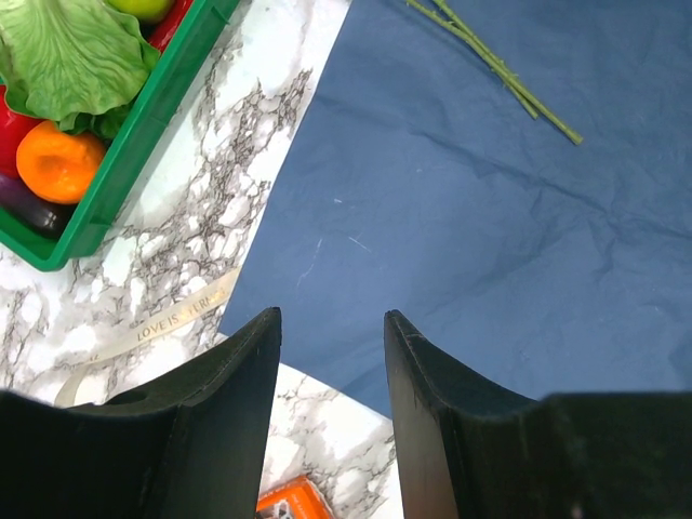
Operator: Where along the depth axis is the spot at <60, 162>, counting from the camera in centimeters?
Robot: The camera is 41.0 centimeters from the spot at <60, 162>.
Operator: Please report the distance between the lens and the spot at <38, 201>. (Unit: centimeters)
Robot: Maybe 43.5 centimeters.
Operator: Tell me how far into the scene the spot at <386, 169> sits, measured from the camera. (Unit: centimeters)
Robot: 42.2 centimeters, roughly.
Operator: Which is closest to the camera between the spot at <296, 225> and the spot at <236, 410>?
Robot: Pretty sure it's the spot at <236, 410>.
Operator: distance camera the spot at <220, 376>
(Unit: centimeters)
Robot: The depth is 8.6 centimeters.
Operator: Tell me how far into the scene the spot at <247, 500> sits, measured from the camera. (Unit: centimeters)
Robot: Roughly 9.7 centimeters from the viewpoint.
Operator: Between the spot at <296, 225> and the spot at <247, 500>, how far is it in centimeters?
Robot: Best guess: 35.4 centimeters.
